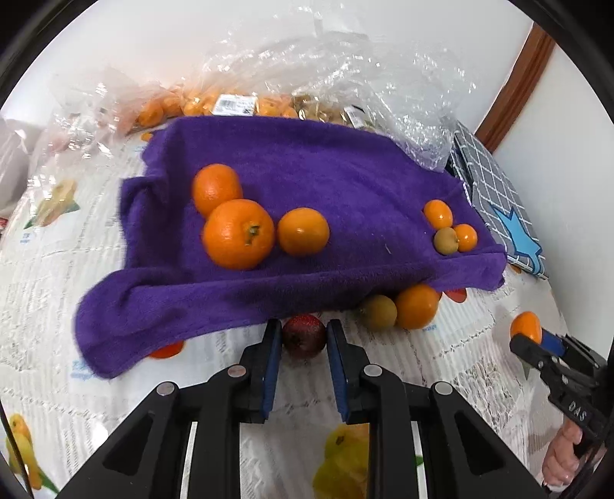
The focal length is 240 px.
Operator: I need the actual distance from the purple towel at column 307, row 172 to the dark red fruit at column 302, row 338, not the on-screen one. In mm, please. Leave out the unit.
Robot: 173
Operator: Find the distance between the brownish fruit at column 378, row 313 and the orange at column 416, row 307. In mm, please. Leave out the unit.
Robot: 28
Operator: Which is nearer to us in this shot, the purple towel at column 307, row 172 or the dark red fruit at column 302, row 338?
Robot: dark red fruit
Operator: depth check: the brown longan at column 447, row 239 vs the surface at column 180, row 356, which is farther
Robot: brown longan at column 447, row 239
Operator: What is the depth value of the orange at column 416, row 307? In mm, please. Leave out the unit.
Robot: 140
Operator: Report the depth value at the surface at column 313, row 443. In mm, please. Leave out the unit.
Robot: 102
